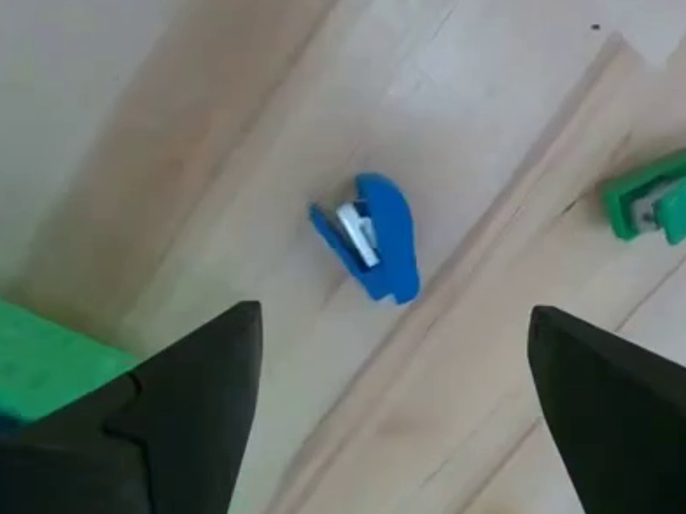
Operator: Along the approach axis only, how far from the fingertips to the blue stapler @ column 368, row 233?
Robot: 60 mm
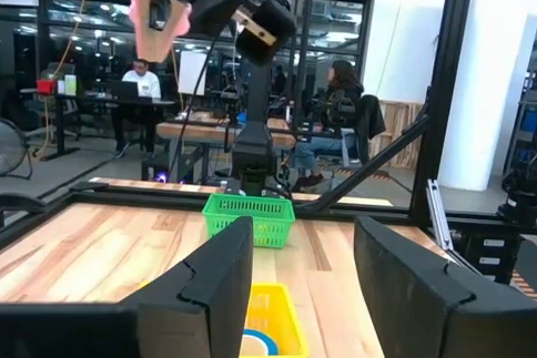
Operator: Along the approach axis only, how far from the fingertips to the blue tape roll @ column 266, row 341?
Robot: 171 mm
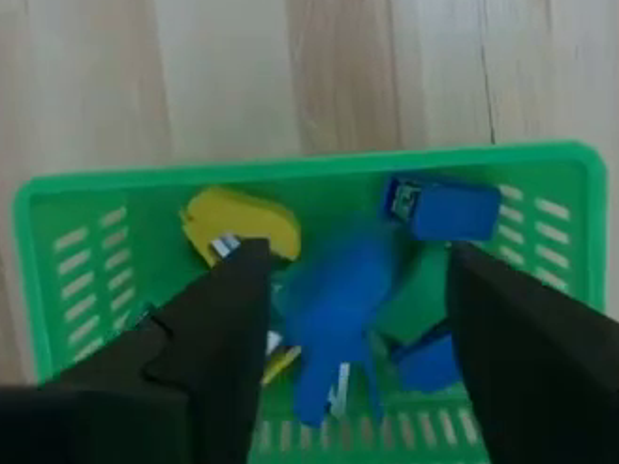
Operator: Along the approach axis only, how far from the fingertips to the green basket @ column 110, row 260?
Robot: 76 mm
